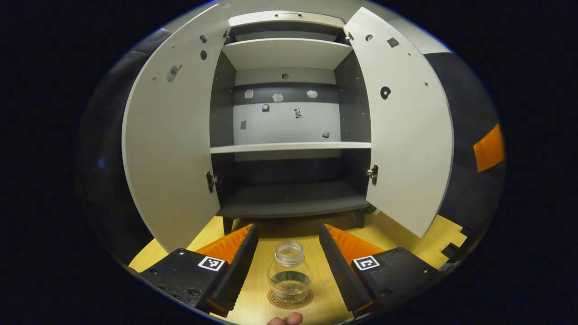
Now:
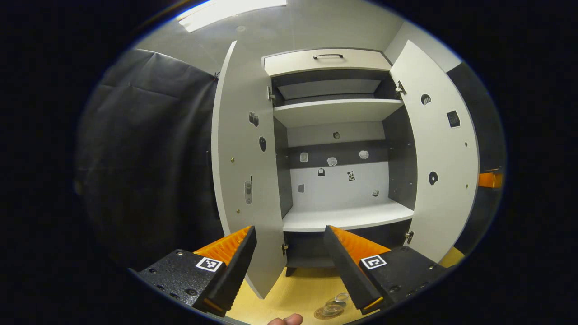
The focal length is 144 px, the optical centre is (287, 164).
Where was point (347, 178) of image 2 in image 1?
[293, 115]
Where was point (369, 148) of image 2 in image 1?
[318, 89]
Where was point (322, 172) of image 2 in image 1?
[267, 108]
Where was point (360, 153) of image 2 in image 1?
[308, 92]
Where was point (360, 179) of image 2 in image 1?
[308, 117]
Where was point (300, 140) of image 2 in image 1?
[248, 80]
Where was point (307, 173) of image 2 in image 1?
[251, 109]
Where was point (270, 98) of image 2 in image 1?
[224, 37]
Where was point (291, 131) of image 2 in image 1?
[240, 73]
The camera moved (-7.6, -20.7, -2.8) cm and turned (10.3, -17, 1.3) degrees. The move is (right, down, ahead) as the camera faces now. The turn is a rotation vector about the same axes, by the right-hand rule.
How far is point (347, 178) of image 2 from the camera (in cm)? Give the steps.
Same point in image 1: (293, 115)
Lens distortion: too large to triangulate
Depth by eye ~ 62.4 cm
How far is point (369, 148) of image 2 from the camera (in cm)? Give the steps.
Same point in image 1: (318, 89)
Lens distortion: too large to triangulate
Depth by eye ~ 59.9 cm
